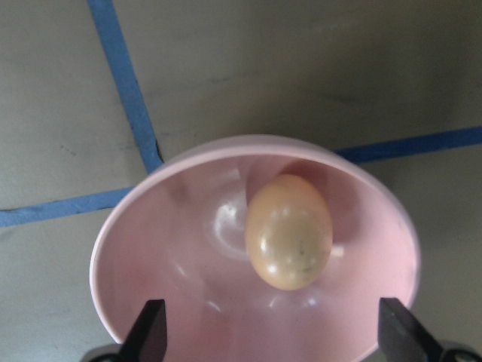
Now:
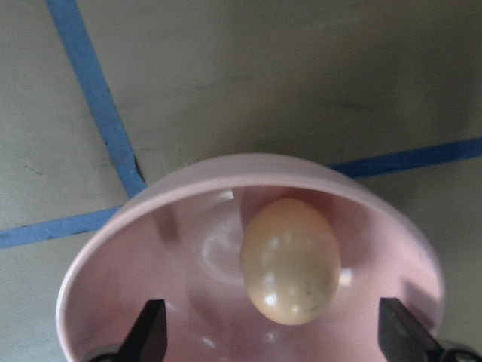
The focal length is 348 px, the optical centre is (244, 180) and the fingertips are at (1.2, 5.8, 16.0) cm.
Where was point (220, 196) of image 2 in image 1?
[228, 174]
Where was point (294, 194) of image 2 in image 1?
[292, 170]
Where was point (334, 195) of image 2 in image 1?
[327, 166]
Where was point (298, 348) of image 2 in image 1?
[297, 318]
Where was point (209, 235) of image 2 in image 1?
[219, 213]
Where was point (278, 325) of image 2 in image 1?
[277, 291]
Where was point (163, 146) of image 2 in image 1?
[180, 132]
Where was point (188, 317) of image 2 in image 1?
[199, 286]
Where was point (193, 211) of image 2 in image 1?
[205, 189]
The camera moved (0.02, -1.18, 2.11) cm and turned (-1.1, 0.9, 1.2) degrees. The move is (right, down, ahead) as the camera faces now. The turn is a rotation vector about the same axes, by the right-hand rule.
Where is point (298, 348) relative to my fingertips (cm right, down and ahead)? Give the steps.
In image 1: (297, 318)
Lens distortion: small
Without the rotation = (297, 318) rotated by (1.1, -0.9, -1.2) degrees = (294, 309)
Shift in y = 309 - 348 = -39 px
Pixels from centre = 309 - 180 = 129 px
Depth = (focal length * move down - pixels from centre * move ahead) / shift = (348 * (-1.18) - 129 * 2.11) / (-39) = (-410.64 - 272.19) / (-39) = -682.83 / (-39) = 17.5 cm
Right of the camera = (x - centre x) * depth / focal length = (298 - 244) * 17.5 / 348 = 2.7 cm
Down from the camera = (y - centre y) * depth / focal length = (348 - 180) * 17.5 / 348 = 8.4 cm
Offset = (right, down, depth) - fingertips = (2.7, 8.4, 17.5) - (1.2, 5.8, 16.0) = (1.5, 2.6, 1.5) cm
Between the fingers? no
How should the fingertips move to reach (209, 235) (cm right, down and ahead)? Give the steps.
In image 1: (219, 213)
Lens distortion: small
Without the rotation = (219, 213) rotated by (1.1, -0.9, -1.2) degrees = (214, 207)
Shift in y = 207 - 235 = -28 px
Pixels from centre = 207 - 180 = 27 px
Depth = (focal length * move down - pixels from centre * move ahead) / shift = (348 * (-1.18) - 27 * 2.11) / (-28) = (-410.64 - 56.97) / (-28) = -467.61 / (-28) = 16.7 cm
Right of the camera = (x - centre x) * depth / focal length = (209 - 244) * 16.7 / 348 = -1.7 cm
Down from the camera = (y - centre y) * depth / focal length = (235 - 180) * 16.7 / 348 = 2.6 cm
Offset = (right, down, depth) - fingertips = (-1.7, 2.6, 16.7) - (1.2, 5.8, 16.0) = (-2.9, -3.2, 0.7) cm
Between the fingers? no
